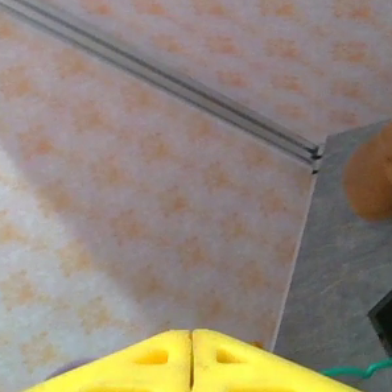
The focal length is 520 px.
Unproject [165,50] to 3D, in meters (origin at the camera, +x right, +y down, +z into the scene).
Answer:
(-0.049, -0.234, 0.816)

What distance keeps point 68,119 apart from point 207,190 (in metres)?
0.267

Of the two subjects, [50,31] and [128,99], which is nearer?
[50,31]

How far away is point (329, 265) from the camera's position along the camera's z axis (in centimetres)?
80.4

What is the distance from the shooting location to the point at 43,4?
776mm

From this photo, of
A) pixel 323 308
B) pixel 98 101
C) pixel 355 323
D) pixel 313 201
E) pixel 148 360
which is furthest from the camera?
pixel 313 201

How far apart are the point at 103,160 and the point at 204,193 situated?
0.187 metres

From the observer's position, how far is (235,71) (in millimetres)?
816

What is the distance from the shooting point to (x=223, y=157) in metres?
0.929

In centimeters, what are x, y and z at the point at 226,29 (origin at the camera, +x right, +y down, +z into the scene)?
(4.3, -23.5, 71.3)

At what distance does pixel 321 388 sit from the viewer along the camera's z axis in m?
0.072

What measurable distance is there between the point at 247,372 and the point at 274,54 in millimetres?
708

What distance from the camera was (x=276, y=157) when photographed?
38.56 inches

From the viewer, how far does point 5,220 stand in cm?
75.8

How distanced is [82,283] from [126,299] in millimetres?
75

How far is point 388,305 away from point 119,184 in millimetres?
448

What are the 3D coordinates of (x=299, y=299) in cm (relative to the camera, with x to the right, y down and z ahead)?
(16.4, 16.5, 83.6)

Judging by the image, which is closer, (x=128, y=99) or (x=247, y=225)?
(x=128, y=99)

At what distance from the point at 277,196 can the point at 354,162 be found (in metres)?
0.303

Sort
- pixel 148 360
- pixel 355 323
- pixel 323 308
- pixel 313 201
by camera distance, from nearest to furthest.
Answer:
pixel 148 360 → pixel 355 323 → pixel 323 308 → pixel 313 201

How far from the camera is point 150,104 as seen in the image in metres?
0.875

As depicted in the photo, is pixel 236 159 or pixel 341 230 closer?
pixel 341 230

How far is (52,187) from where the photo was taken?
31.13 inches
